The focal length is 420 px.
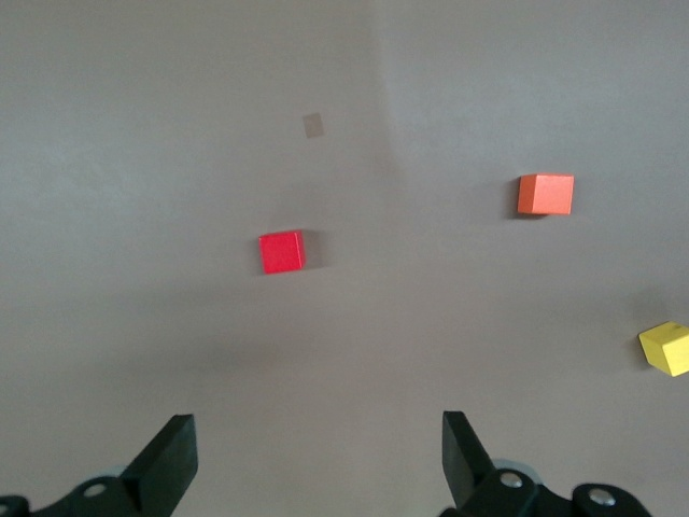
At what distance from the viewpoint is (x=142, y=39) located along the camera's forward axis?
1.741ft

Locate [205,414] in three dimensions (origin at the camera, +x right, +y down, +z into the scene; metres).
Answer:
(-0.211, 0.222, 0.612)

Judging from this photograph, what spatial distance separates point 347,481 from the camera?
24.77 inches

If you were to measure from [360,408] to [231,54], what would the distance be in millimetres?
516

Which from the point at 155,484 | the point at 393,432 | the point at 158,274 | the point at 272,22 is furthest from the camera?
the point at 393,432

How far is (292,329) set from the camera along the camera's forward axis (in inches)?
23.29

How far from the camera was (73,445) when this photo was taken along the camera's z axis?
0.619m

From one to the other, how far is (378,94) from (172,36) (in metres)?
0.274

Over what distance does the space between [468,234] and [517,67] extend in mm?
223

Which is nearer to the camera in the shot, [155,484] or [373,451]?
[155,484]

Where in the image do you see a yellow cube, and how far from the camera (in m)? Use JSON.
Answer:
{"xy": [666, 347], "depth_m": 0.547}

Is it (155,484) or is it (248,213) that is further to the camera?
(248,213)

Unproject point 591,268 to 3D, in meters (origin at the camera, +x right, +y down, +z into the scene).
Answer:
(0.340, 0.007, 0.578)

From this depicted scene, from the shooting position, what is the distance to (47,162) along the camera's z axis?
1.820ft

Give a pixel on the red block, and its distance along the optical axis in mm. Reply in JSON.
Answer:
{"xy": [282, 253], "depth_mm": 535}

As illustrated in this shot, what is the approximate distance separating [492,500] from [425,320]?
49.9cm

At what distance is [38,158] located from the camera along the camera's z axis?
1.817 ft

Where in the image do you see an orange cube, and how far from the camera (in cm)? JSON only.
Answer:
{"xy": [546, 194], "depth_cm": 51.6}

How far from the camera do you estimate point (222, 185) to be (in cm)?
56.0

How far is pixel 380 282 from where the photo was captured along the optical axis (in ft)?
1.907
